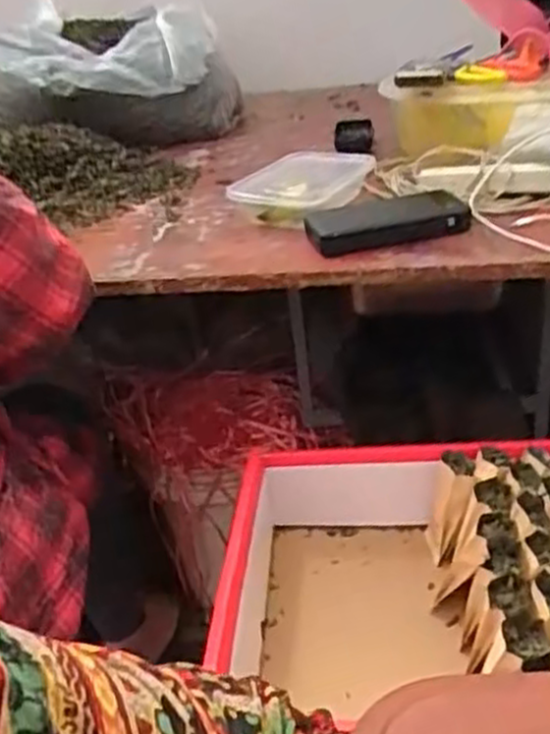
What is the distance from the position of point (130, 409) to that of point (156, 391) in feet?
0.150

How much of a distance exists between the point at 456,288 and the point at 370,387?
16.8 centimetres

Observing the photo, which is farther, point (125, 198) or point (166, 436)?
point (166, 436)

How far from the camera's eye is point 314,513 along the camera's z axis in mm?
817

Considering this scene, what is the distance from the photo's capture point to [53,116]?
110.9 centimetres

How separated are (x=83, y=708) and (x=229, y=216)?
69.5 centimetres

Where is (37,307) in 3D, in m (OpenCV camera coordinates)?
(-0.192, -0.048, 0.652)

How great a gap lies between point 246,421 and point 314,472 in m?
0.274

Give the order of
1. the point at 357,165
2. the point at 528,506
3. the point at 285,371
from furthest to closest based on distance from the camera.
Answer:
1. the point at 285,371
2. the point at 357,165
3. the point at 528,506

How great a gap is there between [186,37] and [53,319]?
673 mm

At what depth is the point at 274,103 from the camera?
4.293ft

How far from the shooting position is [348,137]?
107.5cm

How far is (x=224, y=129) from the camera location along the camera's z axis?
118.2 cm

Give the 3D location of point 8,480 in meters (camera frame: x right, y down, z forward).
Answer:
(-0.239, 0.103, 0.714)

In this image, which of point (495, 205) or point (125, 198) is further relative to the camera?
point (125, 198)

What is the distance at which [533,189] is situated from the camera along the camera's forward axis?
809mm

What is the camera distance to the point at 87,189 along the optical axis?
3.208 ft

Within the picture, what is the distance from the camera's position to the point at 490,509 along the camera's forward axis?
67.6 centimetres

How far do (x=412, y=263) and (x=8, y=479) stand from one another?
1.362 feet

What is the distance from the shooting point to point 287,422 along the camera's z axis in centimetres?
105.2

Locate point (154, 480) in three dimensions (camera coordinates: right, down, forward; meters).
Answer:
(-0.173, 0.165, 1.131)

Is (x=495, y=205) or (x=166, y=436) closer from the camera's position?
(x=495, y=205)

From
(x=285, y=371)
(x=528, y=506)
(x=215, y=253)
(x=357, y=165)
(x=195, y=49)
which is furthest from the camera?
(x=195, y=49)
